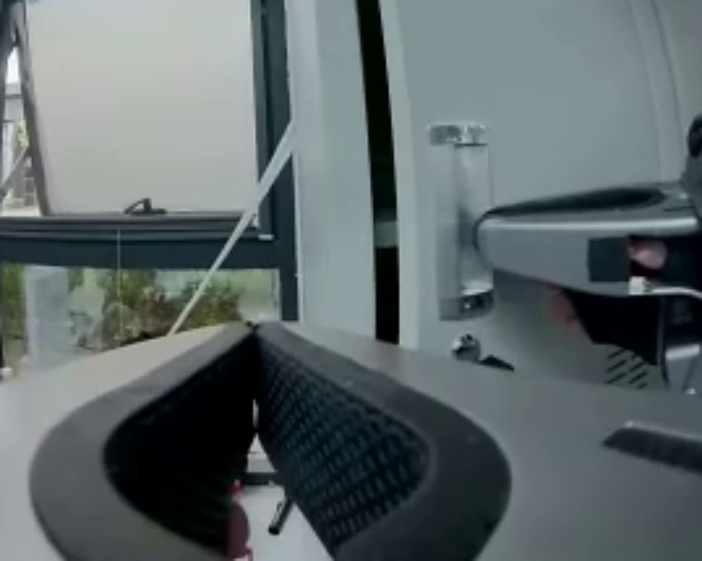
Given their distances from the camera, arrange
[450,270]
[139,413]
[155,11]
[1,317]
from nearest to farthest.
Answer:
[139,413] → [450,270] → [155,11] → [1,317]

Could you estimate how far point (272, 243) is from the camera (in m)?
0.94

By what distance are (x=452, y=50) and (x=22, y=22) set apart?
1.33 meters

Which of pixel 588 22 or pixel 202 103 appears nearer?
pixel 588 22

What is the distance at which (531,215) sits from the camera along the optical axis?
189 mm

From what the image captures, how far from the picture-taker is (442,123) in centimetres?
21.6

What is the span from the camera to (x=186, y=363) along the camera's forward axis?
9.1 centimetres

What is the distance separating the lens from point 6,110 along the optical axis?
2.657ft

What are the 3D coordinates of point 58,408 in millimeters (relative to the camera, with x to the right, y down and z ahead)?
(-54, 30, 67)

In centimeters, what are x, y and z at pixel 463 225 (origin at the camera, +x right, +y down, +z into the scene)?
(6.3, -2.8, 22.5)

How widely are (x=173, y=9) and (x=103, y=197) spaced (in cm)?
62.0

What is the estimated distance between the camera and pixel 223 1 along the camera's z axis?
874mm

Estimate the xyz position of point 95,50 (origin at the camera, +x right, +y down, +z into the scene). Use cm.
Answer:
(-74.6, -64.2, 85.2)

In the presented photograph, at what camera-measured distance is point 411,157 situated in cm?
21.3

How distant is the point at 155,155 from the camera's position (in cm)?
99.7

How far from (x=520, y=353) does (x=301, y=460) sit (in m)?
0.18

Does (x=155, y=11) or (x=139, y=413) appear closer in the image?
(x=139, y=413)

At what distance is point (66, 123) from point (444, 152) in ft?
3.92

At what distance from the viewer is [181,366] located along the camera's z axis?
0.09 m

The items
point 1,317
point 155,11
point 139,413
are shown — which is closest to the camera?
point 139,413

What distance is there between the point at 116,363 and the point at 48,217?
3.483 feet

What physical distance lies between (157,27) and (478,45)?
1068 millimetres
